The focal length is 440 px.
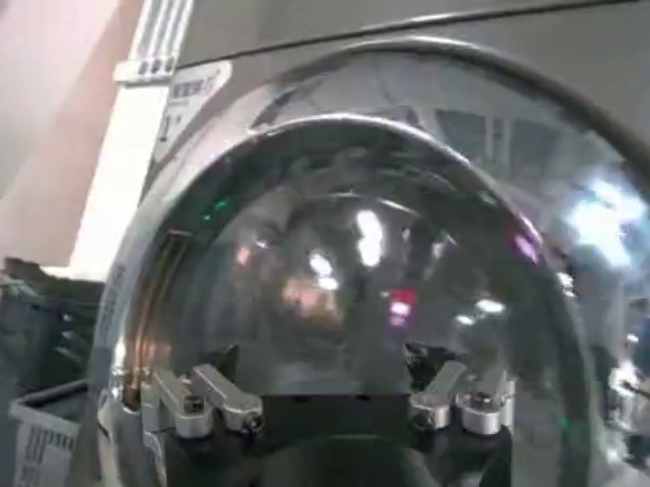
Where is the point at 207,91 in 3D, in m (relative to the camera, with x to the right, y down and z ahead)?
(-0.139, -0.178, 0.512)

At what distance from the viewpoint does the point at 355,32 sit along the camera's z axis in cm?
41.0

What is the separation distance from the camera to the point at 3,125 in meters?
1.40

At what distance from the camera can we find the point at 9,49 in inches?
51.83

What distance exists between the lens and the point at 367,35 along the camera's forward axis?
0.41 meters

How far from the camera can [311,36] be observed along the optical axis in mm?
433

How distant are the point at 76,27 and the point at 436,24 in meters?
1.57

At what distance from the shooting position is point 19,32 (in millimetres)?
1322

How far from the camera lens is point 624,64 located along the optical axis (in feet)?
1.01

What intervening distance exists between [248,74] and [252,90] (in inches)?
1.19

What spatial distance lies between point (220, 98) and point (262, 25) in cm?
9.0

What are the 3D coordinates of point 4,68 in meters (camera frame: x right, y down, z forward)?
(-1.008, -0.551, 1.328)

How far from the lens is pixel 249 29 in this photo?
1.587ft

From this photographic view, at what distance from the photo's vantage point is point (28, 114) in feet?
4.82

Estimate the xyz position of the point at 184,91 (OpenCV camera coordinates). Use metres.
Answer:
(-0.174, -0.187, 0.538)

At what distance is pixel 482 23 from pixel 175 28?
1.96 meters
